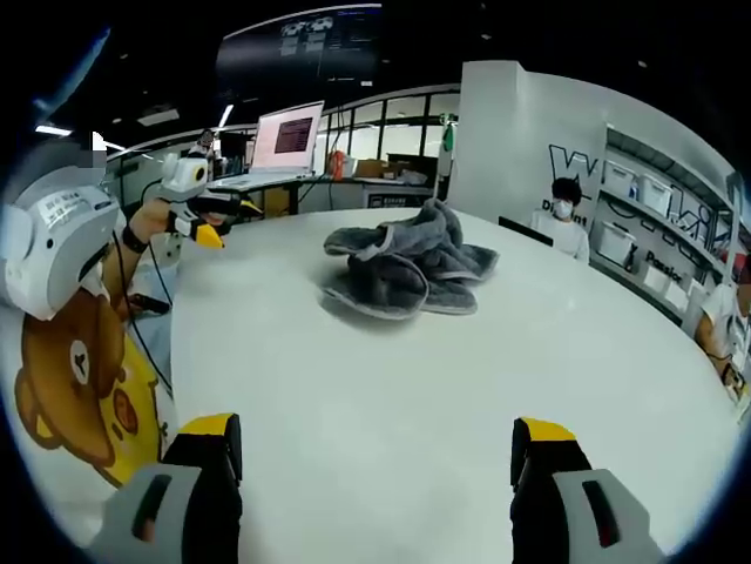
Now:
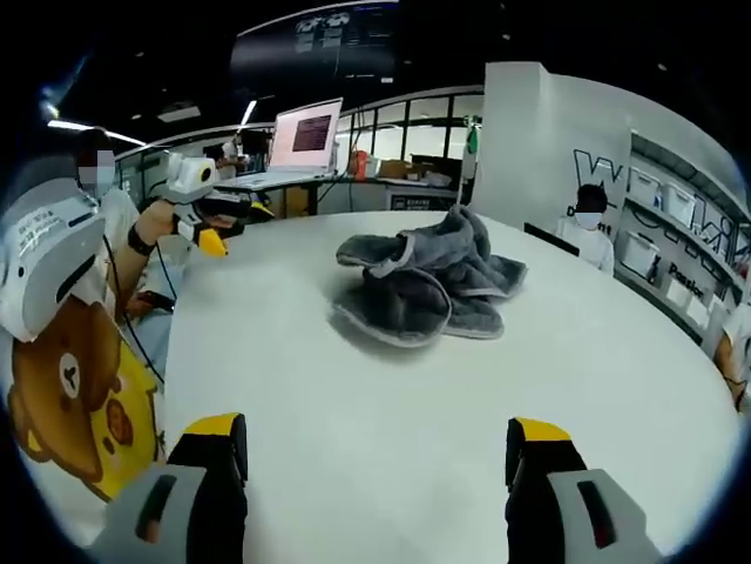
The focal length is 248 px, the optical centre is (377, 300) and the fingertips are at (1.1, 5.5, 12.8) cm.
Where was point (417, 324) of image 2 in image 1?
[398, 301]
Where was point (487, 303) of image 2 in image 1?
[461, 285]
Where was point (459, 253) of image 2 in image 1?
[433, 240]
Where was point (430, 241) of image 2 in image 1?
[407, 230]
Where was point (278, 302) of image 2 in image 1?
[272, 289]
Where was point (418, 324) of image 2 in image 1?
[399, 301]
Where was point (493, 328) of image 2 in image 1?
[467, 305]
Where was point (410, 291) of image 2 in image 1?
[391, 275]
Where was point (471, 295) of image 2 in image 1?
[446, 278]
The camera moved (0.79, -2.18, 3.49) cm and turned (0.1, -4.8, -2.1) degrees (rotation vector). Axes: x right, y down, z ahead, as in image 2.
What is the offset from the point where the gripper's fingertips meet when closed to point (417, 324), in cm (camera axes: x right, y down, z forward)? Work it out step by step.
In image 1: (398, 301)
Lens distortion: small
Without the rotation = (398, 301) rotated by (-0.1, 4.8, 2.1) degrees = (419, 303)
Parallax in y = 303 − 324 = -21 px
Pixels from centre = 303 − 300 = 3 px
Depth = (focal length × move down − pixels from centre × move ahead) ÷ parallax = (248 × (-2.18) − 3 × 3.49) ÷ (-21) = (-540.64 − 10.47) ÷ (-21) = -551.11 ÷ (-21) = 26.2 cm
Right of the camera = (x − centre x) × depth ÷ focal length = (417 − 377) × 26.2 ÷ 248 = 4.2 cm
Down from the camera = (y − centre y) × depth ÷ focal length = (324 − 300) × 26.2 ÷ 248 = 2.5 cm
From the fingertips = (right, down, depth) − fingertips = (4.2, 2.5, 26.2) − (1.1, 5.5, 12.8) = (3.1, -3.0, 13.4) cm
Between the fingers? no
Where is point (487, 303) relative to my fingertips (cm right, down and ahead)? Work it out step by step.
In image 1: (461, 285)
Lens distortion: too large to triangulate
Depth ≈ 31.8 cm
Right of the camera ≈ 15.1 cm
Down from the camera ≈ 0.5 cm
From the fingertips = (right, down, depth) − fingertips = (15.1, 0.5, 31.8) − (1.1, 5.5, 12.8) = (14.0, -5.0, 19.0) cm
Between the fingers? no
